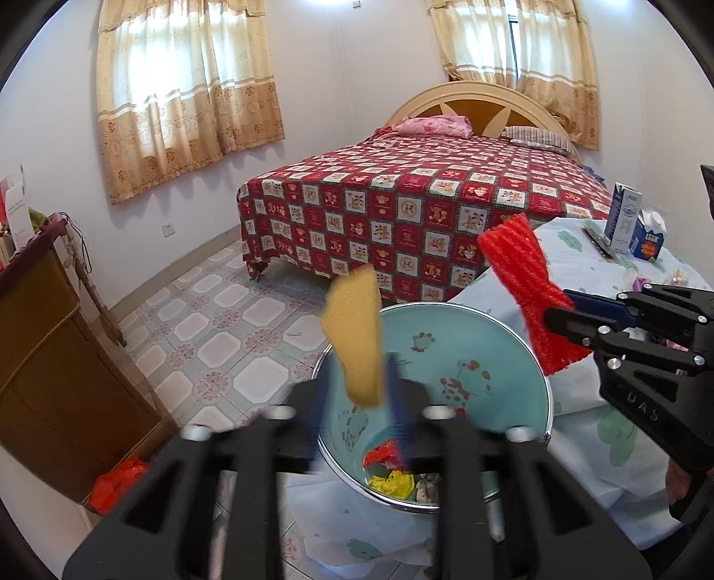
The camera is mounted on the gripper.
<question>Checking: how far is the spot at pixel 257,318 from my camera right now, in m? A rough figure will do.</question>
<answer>Around 1.26 meters.</answer>
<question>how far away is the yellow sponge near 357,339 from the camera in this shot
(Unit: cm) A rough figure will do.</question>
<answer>Around 13 centimeters.</answer>
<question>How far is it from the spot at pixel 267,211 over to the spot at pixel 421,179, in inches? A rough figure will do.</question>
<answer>Around 29 inches.</answer>
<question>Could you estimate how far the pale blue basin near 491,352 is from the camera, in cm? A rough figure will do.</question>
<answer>Around 28 centimeters.</answer>
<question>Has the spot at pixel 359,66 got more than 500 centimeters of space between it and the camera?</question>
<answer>No.</answer>
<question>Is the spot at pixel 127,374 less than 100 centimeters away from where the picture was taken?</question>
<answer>Yes.</answer>
